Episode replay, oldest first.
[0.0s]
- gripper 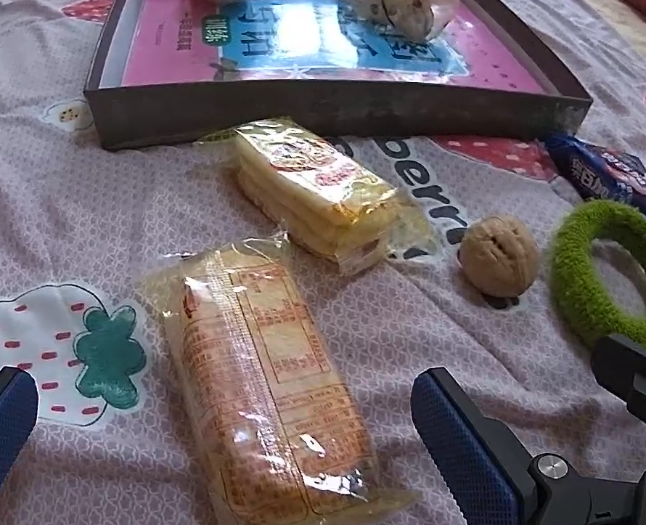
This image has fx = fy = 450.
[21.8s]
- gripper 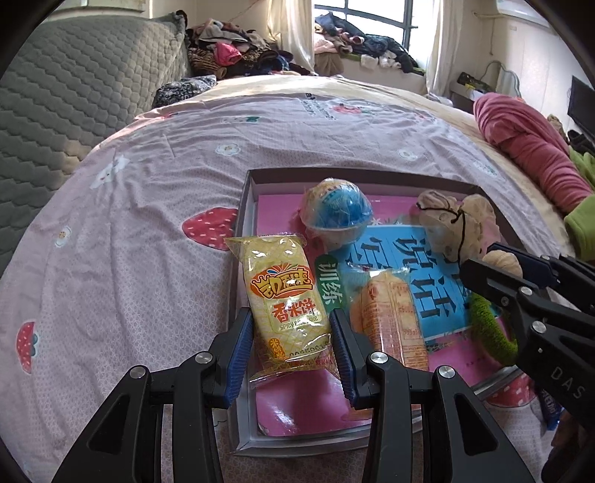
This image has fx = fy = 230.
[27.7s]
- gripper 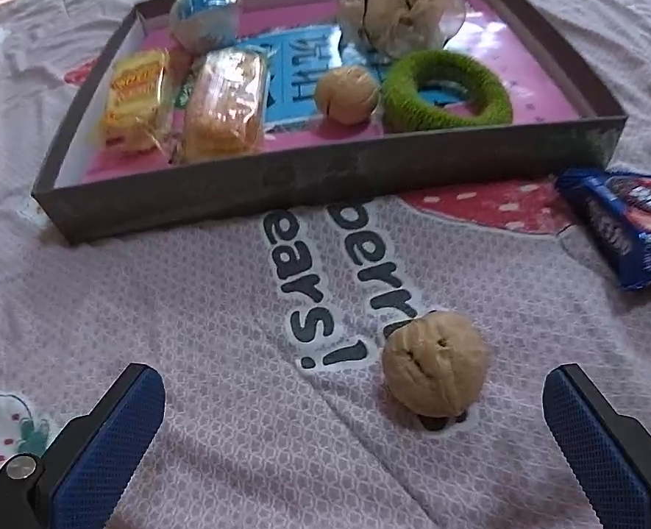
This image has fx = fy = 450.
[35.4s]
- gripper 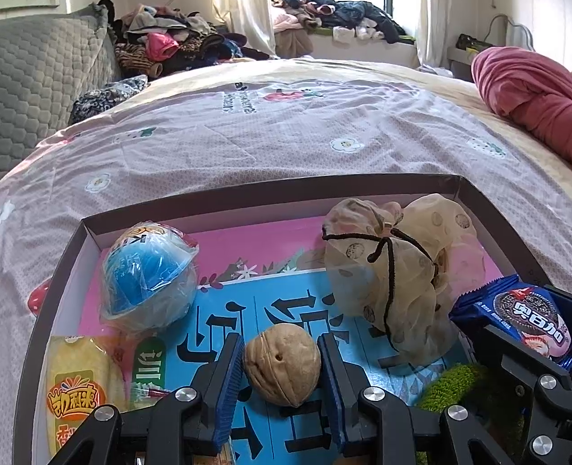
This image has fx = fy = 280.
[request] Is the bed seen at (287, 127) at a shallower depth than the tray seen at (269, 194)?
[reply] no
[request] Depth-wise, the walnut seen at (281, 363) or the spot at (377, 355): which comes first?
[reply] walnut seen at (281, 363)
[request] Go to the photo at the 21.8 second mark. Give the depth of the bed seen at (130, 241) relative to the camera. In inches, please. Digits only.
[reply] 7.4
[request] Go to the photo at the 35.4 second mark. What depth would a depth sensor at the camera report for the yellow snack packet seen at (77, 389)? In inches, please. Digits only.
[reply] 3.2
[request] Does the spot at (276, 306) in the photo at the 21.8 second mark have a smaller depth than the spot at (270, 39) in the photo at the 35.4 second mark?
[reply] yes
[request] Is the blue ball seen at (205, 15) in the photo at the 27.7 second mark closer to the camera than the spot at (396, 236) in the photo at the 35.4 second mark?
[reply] no
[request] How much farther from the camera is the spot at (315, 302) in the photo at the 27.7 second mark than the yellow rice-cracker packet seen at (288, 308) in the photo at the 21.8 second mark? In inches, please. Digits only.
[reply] 2.5
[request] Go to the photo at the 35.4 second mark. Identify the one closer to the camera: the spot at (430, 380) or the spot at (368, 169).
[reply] spot at (430, 380)
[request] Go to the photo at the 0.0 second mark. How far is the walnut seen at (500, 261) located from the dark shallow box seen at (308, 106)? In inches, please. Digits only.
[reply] 4.6
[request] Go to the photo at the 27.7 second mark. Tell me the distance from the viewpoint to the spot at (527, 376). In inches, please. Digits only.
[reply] 5.5
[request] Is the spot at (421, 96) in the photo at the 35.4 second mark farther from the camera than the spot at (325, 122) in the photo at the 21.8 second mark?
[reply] yes
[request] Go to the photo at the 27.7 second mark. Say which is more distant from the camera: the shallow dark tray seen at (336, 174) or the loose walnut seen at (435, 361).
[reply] shallow dark tray
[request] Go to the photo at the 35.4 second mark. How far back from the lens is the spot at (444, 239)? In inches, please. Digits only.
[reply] 4.7
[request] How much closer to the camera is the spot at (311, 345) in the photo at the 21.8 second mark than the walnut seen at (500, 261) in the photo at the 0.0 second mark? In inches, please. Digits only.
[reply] 2.3
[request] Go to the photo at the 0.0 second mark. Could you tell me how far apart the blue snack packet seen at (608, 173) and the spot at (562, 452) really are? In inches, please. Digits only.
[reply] 5.8
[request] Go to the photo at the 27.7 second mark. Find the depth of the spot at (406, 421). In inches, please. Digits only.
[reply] 5.5
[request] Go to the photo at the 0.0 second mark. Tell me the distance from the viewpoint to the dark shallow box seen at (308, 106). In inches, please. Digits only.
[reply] 8.3
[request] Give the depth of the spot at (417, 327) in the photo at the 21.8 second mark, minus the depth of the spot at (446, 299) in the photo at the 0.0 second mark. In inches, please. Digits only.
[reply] -1.9
